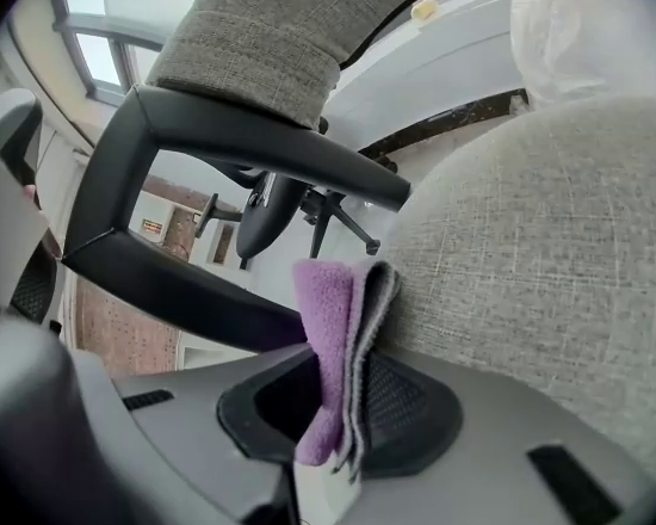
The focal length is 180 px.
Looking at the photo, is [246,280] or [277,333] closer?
[277,333]

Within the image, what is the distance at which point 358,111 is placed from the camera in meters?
0.62

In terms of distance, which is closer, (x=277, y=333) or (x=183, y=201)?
(x=277, y=333)

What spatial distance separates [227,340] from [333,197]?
2.648 feet

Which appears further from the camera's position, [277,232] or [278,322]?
[277,232]

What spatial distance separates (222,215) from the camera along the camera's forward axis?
2.559ft

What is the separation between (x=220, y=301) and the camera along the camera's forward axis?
0.10 m

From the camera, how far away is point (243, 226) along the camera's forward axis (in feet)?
2.40

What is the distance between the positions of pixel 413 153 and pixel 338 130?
38.0 centimetres

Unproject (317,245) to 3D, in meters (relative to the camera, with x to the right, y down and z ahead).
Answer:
(-0.050, -0.086, 0.886)

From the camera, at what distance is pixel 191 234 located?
2.15 m

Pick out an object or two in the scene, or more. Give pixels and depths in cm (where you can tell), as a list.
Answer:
- cloth (341, 338): 9.0 cm
- seat (554, 266)

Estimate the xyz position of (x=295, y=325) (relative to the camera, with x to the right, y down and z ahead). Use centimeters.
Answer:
(-2.5, 4.7, 13.0)

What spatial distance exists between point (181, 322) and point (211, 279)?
32mm

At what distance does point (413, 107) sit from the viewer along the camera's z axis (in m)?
0.52

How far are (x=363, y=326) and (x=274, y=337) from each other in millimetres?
67

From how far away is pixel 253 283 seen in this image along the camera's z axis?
7.005 feet

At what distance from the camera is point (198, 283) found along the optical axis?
0.09 metres
